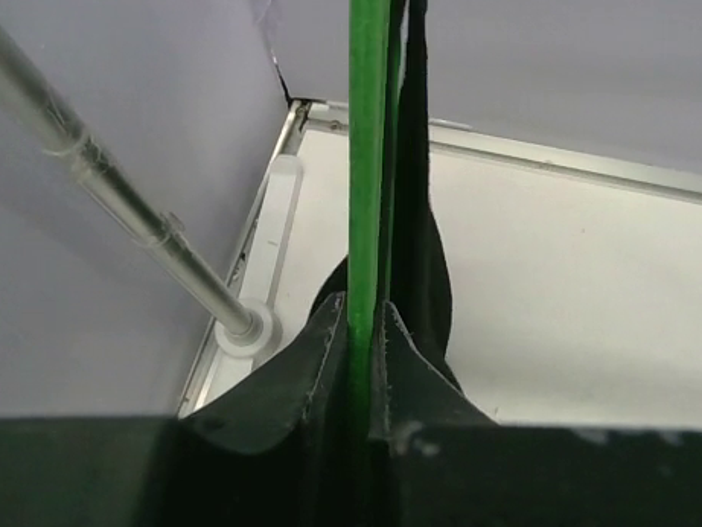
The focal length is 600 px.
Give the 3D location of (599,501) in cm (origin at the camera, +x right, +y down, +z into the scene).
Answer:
(1.3, 1.3, 3.1)

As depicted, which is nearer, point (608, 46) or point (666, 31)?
point (666, 31)

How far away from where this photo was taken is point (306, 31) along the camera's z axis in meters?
0.585

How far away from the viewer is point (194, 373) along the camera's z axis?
1.916ft

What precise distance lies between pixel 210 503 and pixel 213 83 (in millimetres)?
540

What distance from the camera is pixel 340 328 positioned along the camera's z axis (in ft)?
0.390

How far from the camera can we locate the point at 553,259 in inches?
22.60

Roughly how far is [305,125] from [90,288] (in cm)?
33.7

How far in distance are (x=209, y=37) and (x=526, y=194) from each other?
0.338 metres

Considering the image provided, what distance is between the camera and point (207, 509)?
0.036 meters

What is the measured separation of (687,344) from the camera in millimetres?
525

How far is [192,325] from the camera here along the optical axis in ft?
1.909

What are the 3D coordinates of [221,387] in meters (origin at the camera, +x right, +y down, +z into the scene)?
(-0.118, 0.113, 0.558)

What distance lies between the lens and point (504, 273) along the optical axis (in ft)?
1.889

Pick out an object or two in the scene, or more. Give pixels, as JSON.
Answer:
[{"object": "green hanger", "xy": [367, 99]}]

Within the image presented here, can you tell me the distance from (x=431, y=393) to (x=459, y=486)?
0.183 feet

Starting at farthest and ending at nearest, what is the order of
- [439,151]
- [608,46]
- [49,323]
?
[439,151]
[608,46]
[49,323]

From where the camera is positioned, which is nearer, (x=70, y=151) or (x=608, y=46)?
(x=70, y=151)
